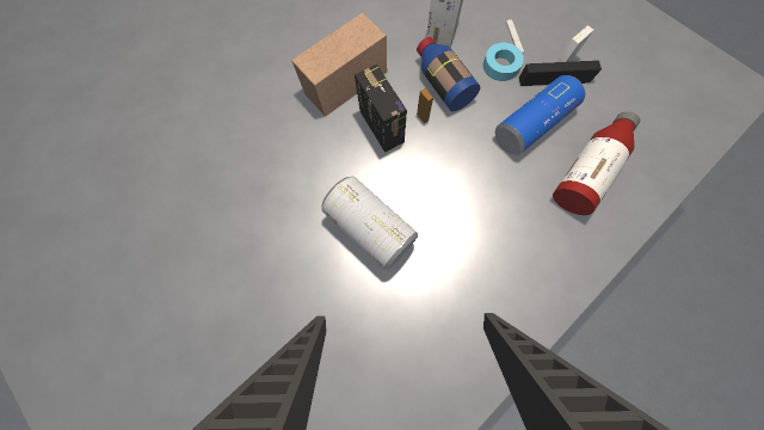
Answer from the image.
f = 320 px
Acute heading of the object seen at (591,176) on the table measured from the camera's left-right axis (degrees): 52 deg
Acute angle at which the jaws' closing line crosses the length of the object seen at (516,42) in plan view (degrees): 81 deg
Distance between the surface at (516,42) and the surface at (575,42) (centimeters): 10.0 cm
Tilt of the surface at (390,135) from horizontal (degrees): 90 deg
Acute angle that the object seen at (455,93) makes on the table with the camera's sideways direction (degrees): 60 deg
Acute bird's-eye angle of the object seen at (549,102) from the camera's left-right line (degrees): 39 deg
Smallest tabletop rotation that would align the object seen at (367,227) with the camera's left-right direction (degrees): 43 deg
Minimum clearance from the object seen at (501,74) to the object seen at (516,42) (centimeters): 0.7 cm
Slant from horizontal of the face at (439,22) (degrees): 90 deg
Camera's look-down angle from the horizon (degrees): 74 deg
